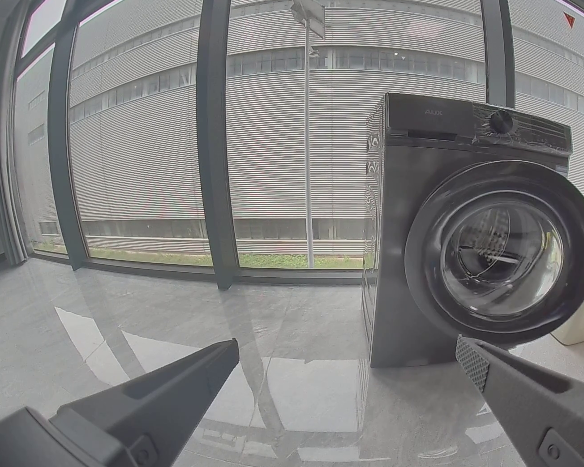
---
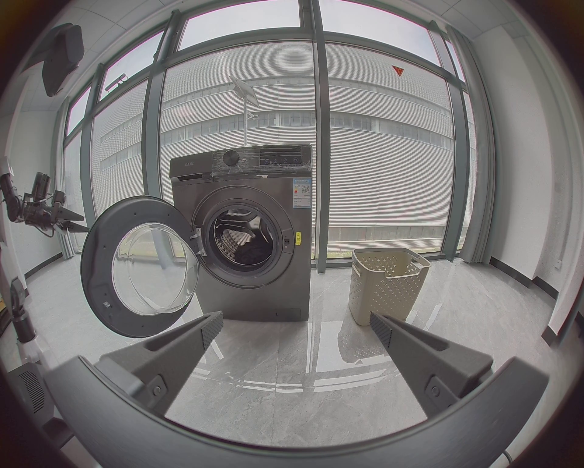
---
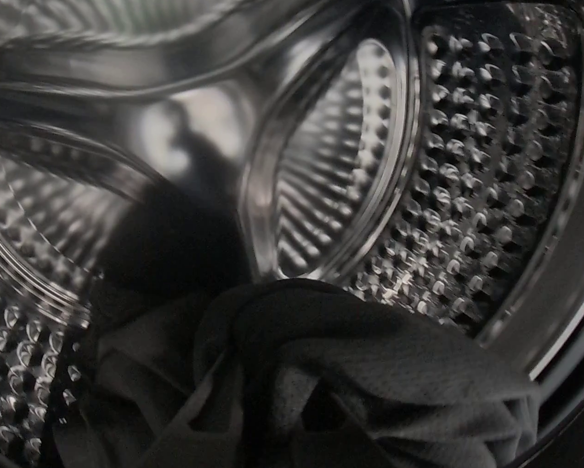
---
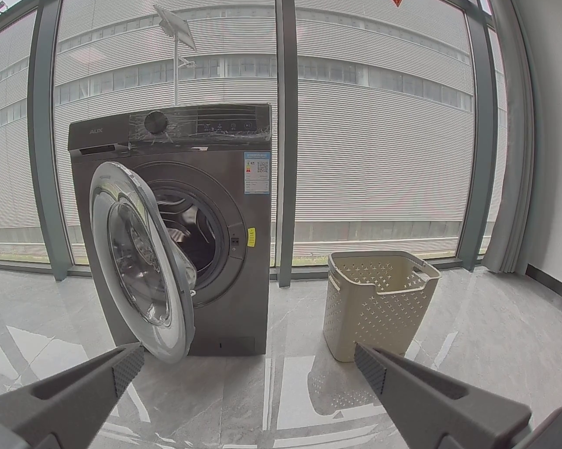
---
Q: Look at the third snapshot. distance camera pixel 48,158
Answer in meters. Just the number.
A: 0.117
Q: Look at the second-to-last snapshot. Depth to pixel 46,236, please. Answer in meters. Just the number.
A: 0.154
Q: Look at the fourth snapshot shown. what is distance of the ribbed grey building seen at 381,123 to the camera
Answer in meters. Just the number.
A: 1.235
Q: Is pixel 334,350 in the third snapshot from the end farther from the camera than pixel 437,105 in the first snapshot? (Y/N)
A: Y
